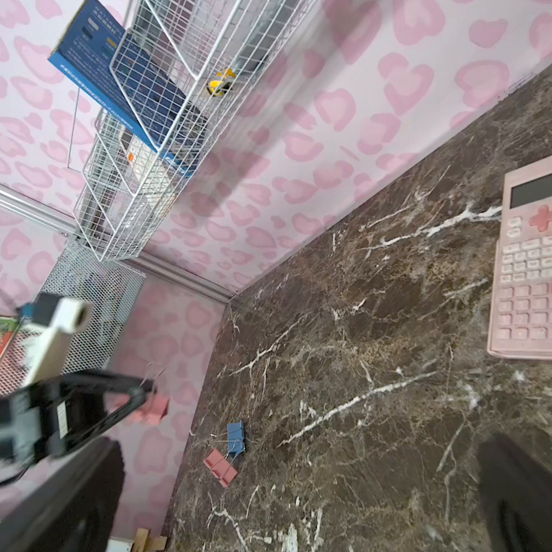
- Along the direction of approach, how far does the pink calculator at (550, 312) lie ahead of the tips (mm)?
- Looks like 157 millimeters.
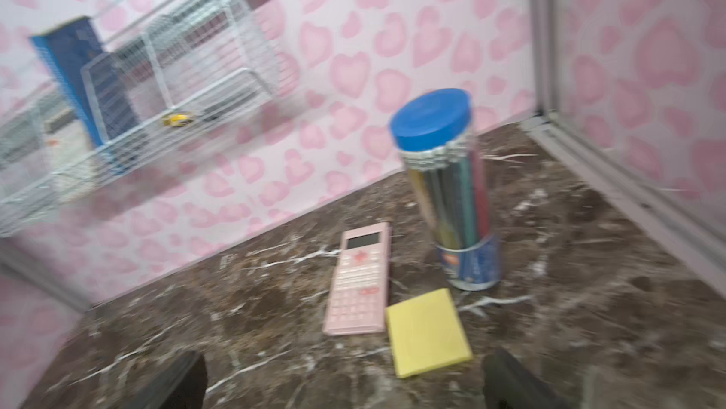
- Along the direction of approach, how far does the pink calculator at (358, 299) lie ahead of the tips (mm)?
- Looks like 223 millimeters.
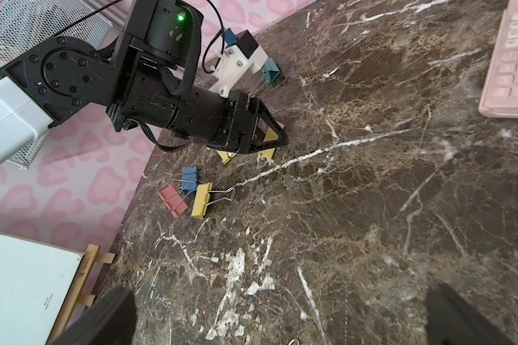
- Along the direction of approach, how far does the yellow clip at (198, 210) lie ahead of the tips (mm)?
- Looks like 309 millimeters.
